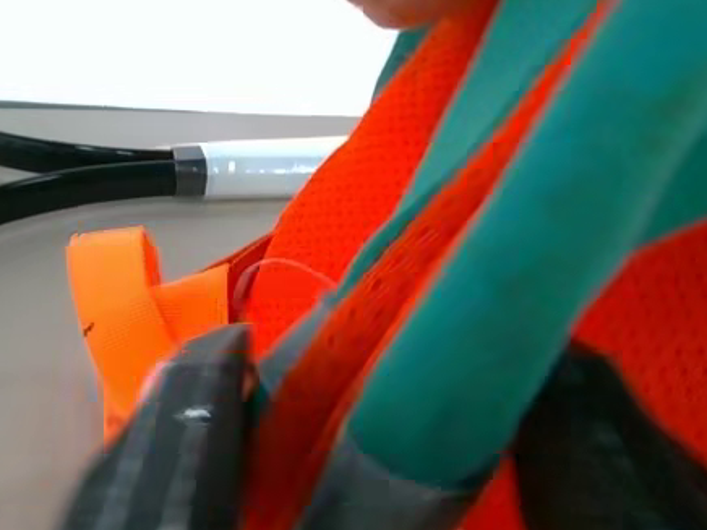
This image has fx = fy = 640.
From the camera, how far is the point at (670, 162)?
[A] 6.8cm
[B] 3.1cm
A
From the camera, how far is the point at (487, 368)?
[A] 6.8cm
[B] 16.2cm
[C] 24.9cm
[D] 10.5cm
A
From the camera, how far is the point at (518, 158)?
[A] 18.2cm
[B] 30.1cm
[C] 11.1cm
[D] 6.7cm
D
